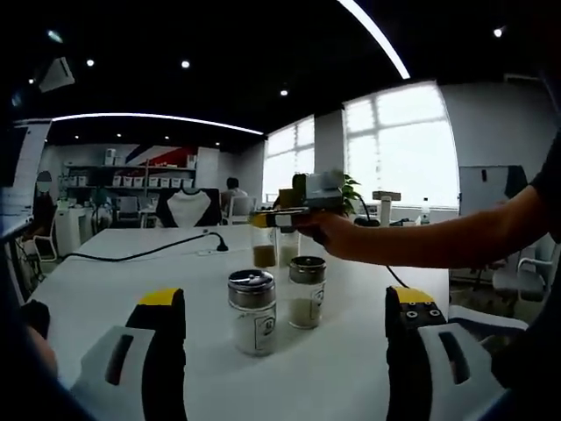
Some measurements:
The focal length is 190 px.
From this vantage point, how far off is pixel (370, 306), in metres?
0.239m.
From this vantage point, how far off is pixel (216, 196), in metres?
1.188m.
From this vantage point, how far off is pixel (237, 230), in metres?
0.981m.
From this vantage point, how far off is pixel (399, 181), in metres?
2.105m.
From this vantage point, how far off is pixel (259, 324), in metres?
0.139m.
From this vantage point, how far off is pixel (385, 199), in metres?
1.052m.
